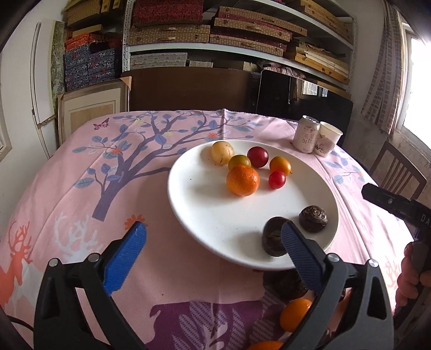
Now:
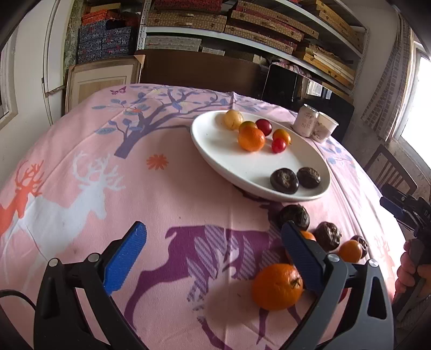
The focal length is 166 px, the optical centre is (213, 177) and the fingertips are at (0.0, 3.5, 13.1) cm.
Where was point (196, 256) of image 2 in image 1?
[182, 334]
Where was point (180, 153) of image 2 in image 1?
[160, 210]
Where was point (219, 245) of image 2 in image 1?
[205, 321]
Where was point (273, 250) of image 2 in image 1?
[267, 318]
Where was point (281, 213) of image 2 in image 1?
[278, 278]
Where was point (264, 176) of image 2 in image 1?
[257, 231]
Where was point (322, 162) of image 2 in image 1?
[328, 191]
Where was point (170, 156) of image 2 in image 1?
[149, 216]
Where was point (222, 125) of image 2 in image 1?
[209, 162]
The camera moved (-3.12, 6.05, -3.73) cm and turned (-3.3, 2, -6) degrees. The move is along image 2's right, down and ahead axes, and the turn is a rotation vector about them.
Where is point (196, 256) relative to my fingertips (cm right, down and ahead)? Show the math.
Same point in image 1: (182, 334)
Lens distortion: too large to triangulate
Depth by eye ≈ 14.3 cm
Right of the camera ≈ -1.5 cm
Down from the camera ≈ 7.5 cm
Offset = (right, down, depth) - fingertips = (-1.5, 7.5, 14.3) - (0.0, 3.5, 13.1) = (-1.5, 4.0, 1.2) cm
Between the fingers? no
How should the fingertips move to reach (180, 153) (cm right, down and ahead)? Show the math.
Same point in image 1: (160, 210)
Lens distortion: small
With the camera's turn undone = (160, 210) rotated by (3.3, -2, 6) degrees = (151, 195)
Disparity in y = 195 - 153 = 42 px
Pixels from centre = 195 - 177 = 18 px
Depth = (focal length × move down - pixels from centre × move ahead) / disparity = (166 × 6.05 - 18 × (-3.73)) / 42 = (1004.3 - (-67.14)) / 42 = 1071.44 / 42 = 25.5 cm
Right of the camera = (x - centre x) × depth / focal length = (180 - 213) × 25.5 / 166 = -5.1 cm
Down from the camera = (y - centre y) × depth / focal length = (153 - 177) × 25.5 / 166 = -3.7 cm
Offset = (right, down, depth) - fingertips = (-5.1, -3.7, 25.5) - (0.0, 3.5, 13.1) = (-5.1, -7.2, 12.4) cm
Between the fingers? no
